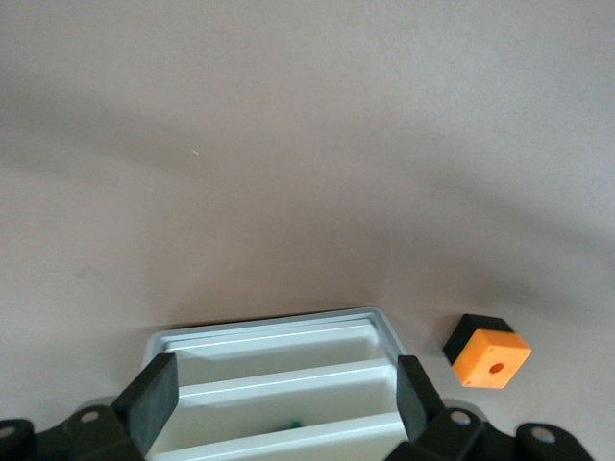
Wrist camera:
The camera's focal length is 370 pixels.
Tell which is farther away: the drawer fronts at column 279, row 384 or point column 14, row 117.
the drawer fronts at column 279, row 384

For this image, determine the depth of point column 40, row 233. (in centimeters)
36.6 cm

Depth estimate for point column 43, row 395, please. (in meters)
0.471 m

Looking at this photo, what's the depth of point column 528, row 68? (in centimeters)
36.6 cm

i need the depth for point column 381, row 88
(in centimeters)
35.2 cm

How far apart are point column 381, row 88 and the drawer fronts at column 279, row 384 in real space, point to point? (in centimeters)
31.9 cm

